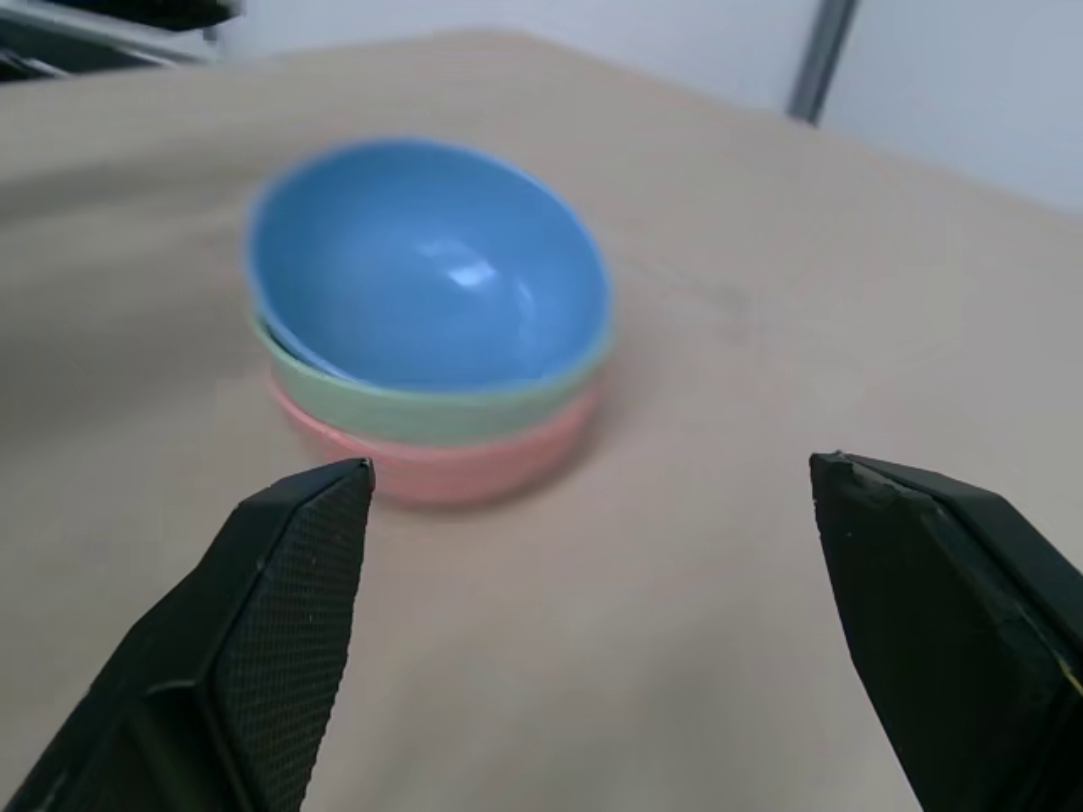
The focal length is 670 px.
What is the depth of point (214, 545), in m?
0.071
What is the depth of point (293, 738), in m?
0.070
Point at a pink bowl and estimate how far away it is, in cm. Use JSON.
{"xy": [415, 474], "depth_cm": 23.2}
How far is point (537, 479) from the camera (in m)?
0.278
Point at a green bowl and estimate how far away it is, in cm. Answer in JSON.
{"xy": [415, 418], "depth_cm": 21.5}
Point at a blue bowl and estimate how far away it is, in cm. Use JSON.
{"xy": [418, 266], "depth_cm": 28.9}
